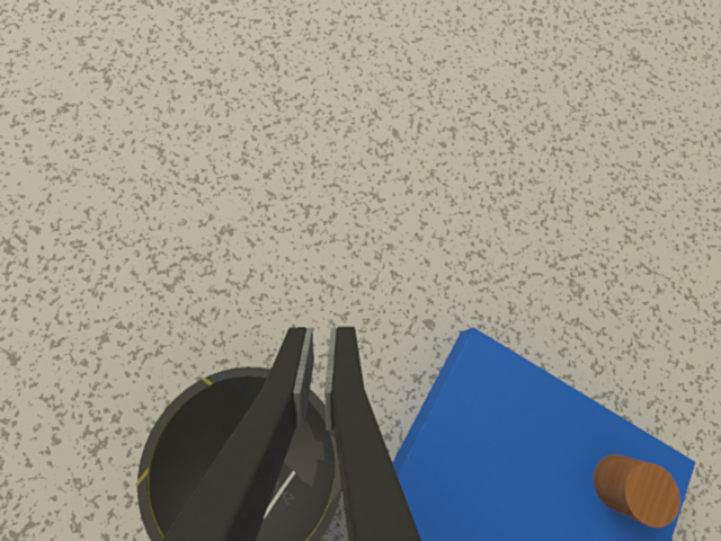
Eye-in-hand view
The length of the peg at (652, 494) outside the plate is 2 cm.
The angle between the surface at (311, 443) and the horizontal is 47 degrees.
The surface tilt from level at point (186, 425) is 56 degrees.
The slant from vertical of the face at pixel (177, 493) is 37 degrees.
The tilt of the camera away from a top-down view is 16 degrees.
